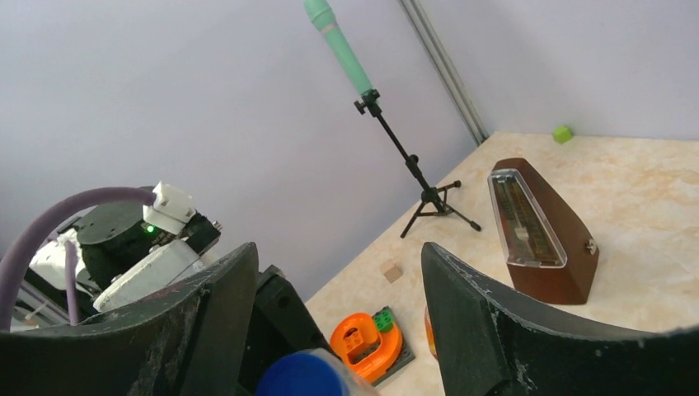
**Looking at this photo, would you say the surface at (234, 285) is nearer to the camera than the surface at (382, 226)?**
Yes.

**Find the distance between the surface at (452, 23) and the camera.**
79.2 centimeters.

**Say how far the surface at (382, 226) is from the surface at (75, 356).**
90.2 centimeters.

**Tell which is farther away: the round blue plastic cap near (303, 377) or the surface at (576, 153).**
The surface at (576, 153).

